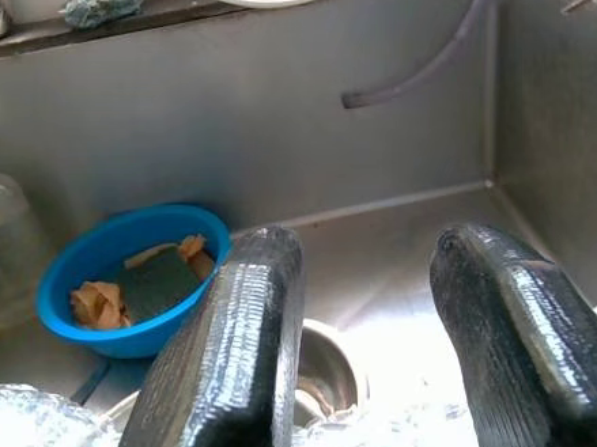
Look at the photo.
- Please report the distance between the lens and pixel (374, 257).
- 48.7 centimeters
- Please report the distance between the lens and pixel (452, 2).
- 44.2 centimeters
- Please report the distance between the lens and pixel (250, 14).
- 43.7 centimeters
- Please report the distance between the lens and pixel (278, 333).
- 6.6 centimeters
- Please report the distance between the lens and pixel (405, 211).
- 53.1 centimeters
